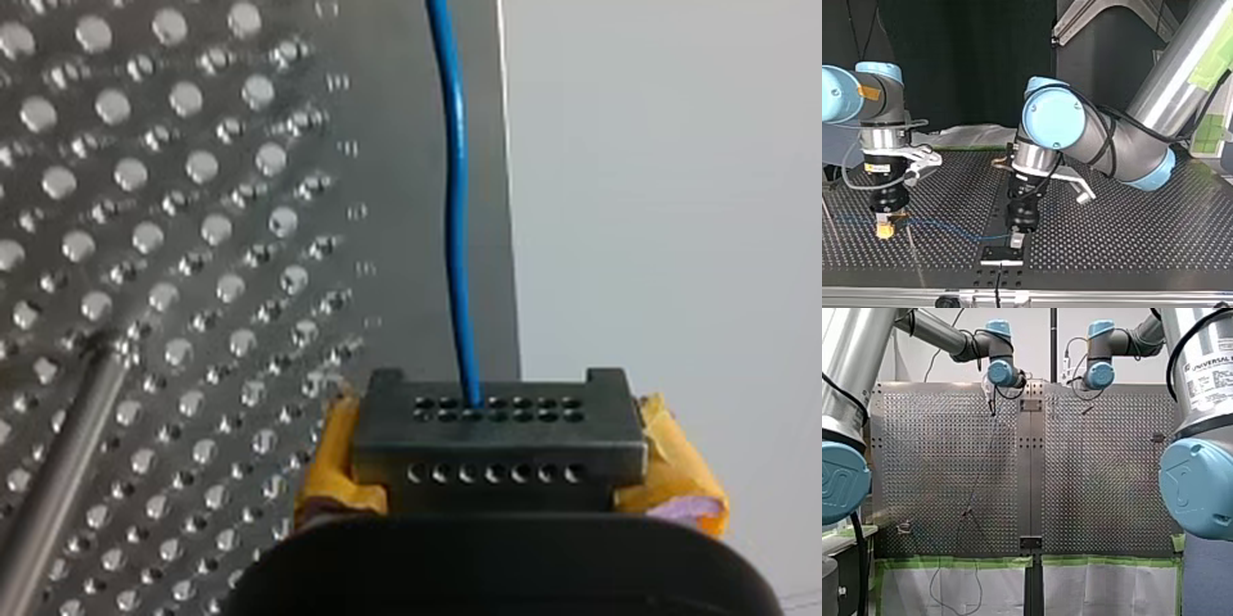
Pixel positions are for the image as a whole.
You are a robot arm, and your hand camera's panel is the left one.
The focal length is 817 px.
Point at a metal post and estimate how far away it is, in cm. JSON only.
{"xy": [64, 475], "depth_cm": 20.4}
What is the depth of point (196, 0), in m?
0.224
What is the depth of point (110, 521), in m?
0.289
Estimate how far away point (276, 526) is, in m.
0.303
